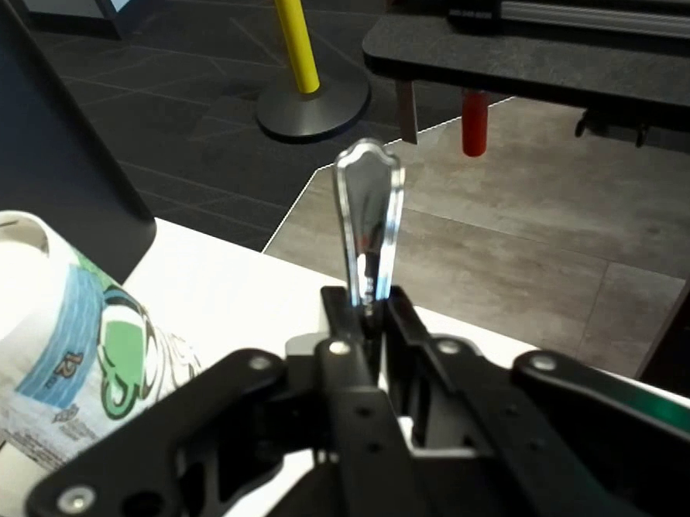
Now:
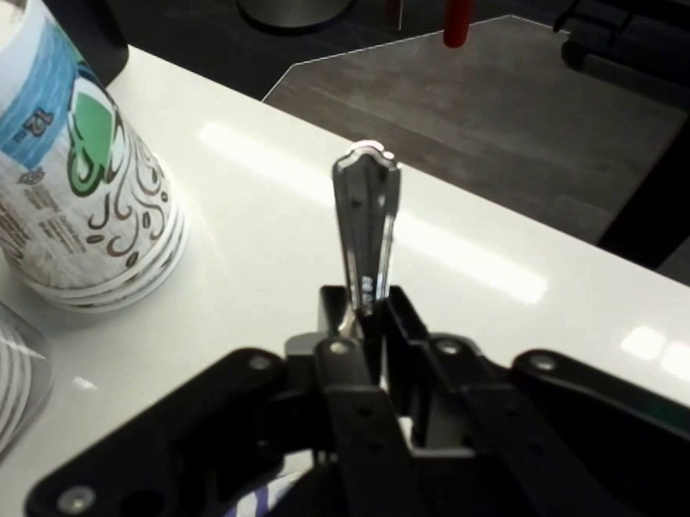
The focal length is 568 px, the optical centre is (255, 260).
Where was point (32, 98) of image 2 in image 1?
[60, 346]
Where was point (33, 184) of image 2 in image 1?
[68, 420]
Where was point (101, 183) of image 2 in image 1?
[137, 400]
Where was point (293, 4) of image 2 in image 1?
[308, 114]
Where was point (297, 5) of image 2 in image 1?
[313, 114]
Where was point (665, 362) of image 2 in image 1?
out of view
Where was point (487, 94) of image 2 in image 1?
[515, 172]
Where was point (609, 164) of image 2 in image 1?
[659, 226]
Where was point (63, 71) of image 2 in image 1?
[90, 308]
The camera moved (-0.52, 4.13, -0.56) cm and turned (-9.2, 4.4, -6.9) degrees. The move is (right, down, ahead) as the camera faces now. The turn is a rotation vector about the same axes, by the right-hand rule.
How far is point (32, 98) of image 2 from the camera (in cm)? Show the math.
In image 1: (60, 346)
Lens distortion: small
Corrected for the turn = (60, 346) rotated by (9.2, -4.4, 6.9) degrees = (8, 228)
Disparity in y = 228 - 98 = 130 px
Pixels from centre = 228 - 260 = -32 px
Depth = (focal length * move down - pixels from centre * move ahead) / disparity = (568 * 4.13 - (-32) * (-0.56)) / 130 = (2345.84 - 17.92) / 130 = 2327.92 / 130 = 17.9 cm
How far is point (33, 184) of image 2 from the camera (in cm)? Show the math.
In image 1: (68, 420)
Lens distortion: small
Corrected for the turn = (68, 420) rotated by (9.2, -4.4, 6.9) degrees = (12, 302)
Disparity in y = 302 - 184 = 118 px
Pixels from centre = 302 - 260 = 42 px
Depth = (focal length * move down - pixels from centre * move ahead) / disparity = (568 * 4.13 - 42 * (-0.56)) / 118 = (2345.84 - (-23.52)) / 118 = 2369.36 / 118 = 20.1 cm
